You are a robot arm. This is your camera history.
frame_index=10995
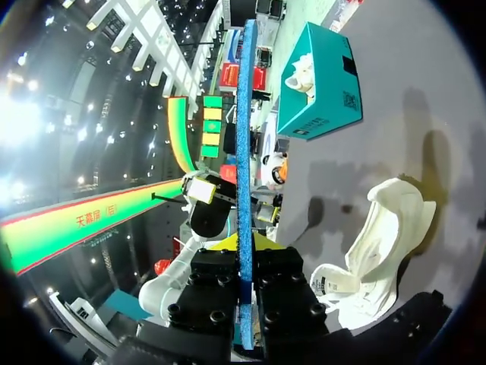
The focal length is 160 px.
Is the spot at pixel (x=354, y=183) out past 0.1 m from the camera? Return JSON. {"value": true}
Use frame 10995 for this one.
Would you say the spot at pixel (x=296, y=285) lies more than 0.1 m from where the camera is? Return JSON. {"value": false}
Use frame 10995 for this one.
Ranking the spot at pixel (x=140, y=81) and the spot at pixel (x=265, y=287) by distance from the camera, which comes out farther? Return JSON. {"value": "spot at pixel (x=140, y=81)"}
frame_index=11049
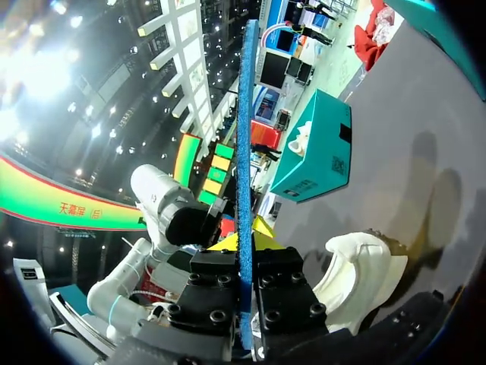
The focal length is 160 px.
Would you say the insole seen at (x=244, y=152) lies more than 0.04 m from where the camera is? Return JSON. {"value": true}
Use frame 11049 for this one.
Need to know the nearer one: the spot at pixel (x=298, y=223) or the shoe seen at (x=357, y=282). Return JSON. {"value": "shoe seen at (x=357, y=282)"}
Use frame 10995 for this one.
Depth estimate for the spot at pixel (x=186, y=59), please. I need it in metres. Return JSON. {"value_m": 6.53}
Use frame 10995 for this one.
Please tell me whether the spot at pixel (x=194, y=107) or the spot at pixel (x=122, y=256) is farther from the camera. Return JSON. {"value": "spot at pixel (x=194, y=107)"}
